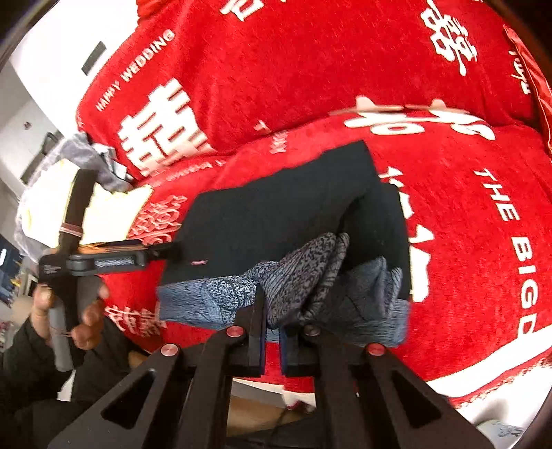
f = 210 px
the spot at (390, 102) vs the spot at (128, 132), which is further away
The spot at (128, 132)
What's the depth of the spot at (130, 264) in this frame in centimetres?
About 16.4 cm
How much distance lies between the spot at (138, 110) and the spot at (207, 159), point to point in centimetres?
About 32.5 cm
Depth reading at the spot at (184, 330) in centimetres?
About 29.7 cm
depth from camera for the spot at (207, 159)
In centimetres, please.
About 60.7 cm
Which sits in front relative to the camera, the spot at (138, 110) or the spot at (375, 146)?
The spot at (375, 146)
